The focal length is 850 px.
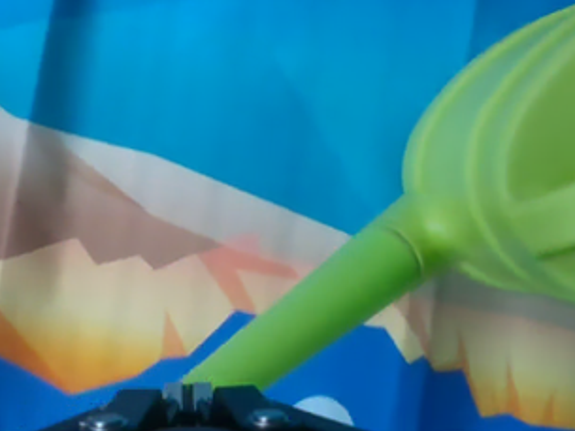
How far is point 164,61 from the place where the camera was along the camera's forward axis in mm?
447

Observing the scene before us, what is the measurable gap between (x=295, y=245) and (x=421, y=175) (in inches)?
3.27

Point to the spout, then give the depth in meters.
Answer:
(321,302), 0.355 meters

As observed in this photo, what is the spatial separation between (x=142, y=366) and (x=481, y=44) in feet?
0.81

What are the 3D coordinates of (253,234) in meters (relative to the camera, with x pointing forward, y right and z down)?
(0.453, -0.018, 0.010)

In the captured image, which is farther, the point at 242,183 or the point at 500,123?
the point at 242,183

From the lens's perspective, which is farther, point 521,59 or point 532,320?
point 532,320

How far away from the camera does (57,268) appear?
44.6 cm

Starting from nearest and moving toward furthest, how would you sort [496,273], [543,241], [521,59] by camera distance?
[543,241] < [521,59] < [496,273]

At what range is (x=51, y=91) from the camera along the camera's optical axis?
0.44m

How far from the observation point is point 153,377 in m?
0.45

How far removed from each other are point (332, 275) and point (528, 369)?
15.3 cm

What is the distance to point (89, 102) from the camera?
0.44 meters

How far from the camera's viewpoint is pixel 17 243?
1.456 ft

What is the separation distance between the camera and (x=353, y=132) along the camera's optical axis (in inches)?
17.89

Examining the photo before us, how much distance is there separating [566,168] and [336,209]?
0.16 metres

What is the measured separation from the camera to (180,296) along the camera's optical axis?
0.45m

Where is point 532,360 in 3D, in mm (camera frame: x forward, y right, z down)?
(464, 126, 75)
